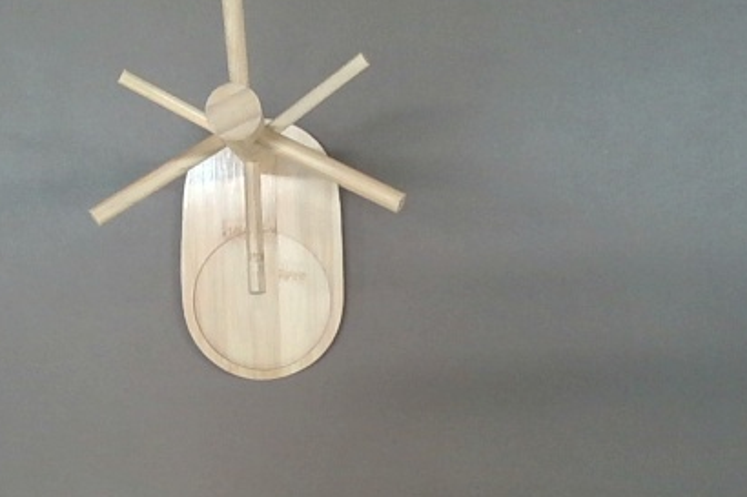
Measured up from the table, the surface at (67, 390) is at 0.0 cm.
